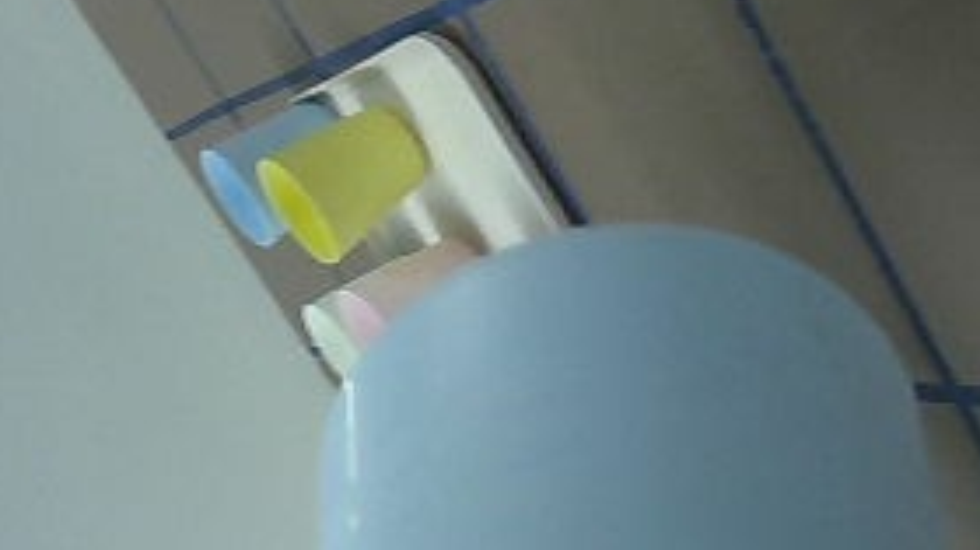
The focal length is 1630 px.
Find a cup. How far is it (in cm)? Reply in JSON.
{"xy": [337, 180], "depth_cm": 98.3}
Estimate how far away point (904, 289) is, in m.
0.685
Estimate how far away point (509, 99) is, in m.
0.879
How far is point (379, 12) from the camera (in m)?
0.944
